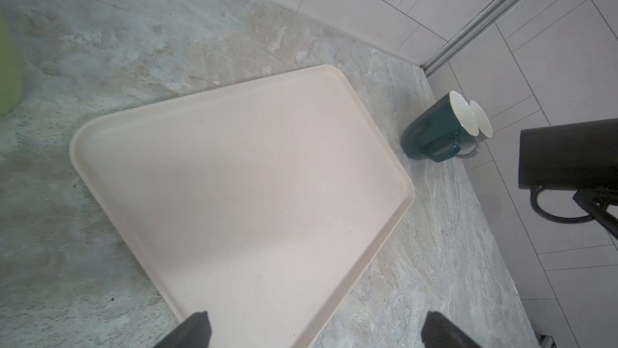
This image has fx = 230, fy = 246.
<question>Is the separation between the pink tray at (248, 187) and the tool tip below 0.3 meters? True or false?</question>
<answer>True.</answer>
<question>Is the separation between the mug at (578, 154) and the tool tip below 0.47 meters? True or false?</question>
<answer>True.</answer>
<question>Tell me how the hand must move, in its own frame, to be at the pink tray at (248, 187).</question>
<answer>Left by 0.074 meters; down by 0.023 meters; forward by 0.173 meters.</answer>
